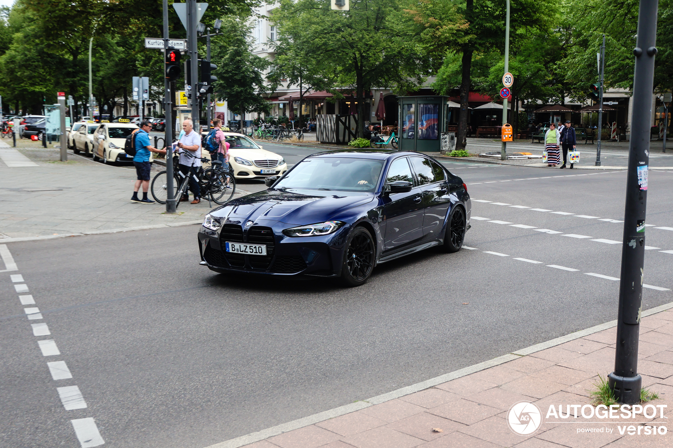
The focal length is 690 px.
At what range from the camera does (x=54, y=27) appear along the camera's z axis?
29.6 metres

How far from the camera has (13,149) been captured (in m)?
35.9

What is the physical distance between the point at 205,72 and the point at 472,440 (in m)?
17.1

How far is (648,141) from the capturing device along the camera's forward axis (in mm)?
4000

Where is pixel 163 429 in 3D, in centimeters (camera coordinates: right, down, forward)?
(-99, 119, 395)

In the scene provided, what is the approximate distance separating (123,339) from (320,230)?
2.35 metres

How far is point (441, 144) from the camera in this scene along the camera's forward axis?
3350cm

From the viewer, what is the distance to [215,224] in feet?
24.7

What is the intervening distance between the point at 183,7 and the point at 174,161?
3470 millimetres

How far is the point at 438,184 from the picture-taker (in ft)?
30.8

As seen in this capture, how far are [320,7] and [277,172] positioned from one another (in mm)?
21514

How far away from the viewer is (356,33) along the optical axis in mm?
37156

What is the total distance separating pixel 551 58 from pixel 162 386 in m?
53.7

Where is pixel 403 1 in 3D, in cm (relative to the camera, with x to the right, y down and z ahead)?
(357, -1190, 3662)

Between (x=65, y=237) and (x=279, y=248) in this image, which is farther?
(x=65, y=237)

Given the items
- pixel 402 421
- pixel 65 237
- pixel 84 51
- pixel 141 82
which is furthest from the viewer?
pixel 84 51

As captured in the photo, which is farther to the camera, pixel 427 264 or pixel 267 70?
pixel 267 70

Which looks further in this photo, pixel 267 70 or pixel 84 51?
pixel 267 70

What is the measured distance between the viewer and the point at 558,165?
28.4 metres

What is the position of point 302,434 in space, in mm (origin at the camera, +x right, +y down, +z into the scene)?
(-189, 1159, 3777)

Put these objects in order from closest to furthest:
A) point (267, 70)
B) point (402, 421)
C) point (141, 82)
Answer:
point (402, 421), point (141, 82), point (267, 70)

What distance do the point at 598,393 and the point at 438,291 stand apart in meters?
3.30

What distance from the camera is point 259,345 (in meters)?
5.53
